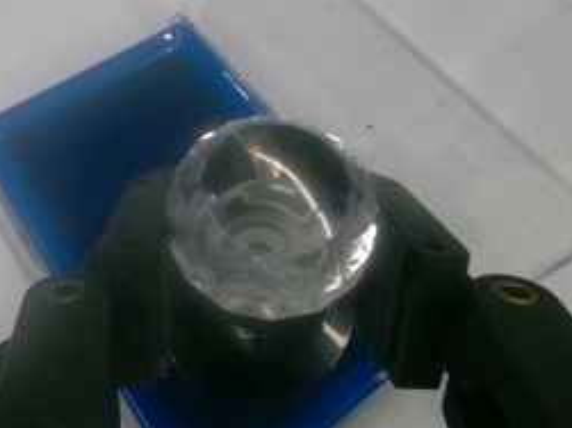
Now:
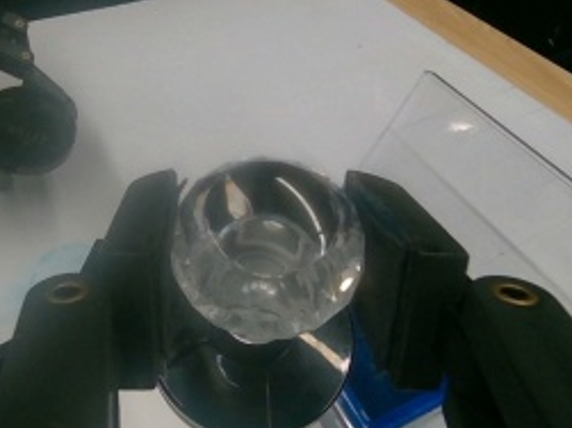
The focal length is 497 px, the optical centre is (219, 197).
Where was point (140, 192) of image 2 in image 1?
moved
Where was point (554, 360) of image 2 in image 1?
on the gripper
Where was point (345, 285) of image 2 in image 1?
moved
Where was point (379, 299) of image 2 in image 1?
on the gripper
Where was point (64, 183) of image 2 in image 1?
out of view
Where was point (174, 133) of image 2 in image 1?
out of view
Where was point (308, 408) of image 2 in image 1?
moved
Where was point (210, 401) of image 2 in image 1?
moved
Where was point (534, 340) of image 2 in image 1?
on the gripper
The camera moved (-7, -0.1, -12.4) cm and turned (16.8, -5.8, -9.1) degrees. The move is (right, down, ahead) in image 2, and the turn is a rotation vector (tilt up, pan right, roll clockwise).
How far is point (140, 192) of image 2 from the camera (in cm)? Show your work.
Same point in image 1: it moved, so can't triangulate
Depth by eye ≈ 9.6 cm
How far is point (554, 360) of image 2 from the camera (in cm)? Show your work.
Same point in image 1: it moves with the camera, so can't triangulate
Depth by eye ≈ 5.7 cm
